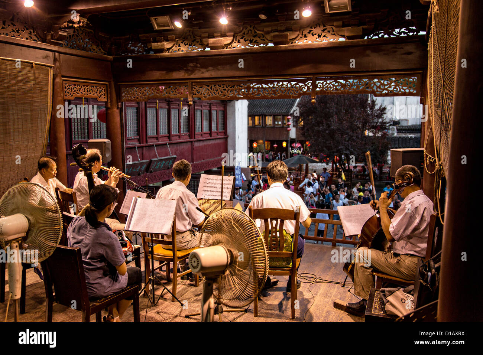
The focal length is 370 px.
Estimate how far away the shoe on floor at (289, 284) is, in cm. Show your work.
Edges: (289, 276), (289, 292)
Actual size: about 19.8 cm
Size in pixels = 292 - 276 = 16 px
Depth = focal length * actual size / size in pixels = 370 * 19.8 / 16 = 457.9 cm
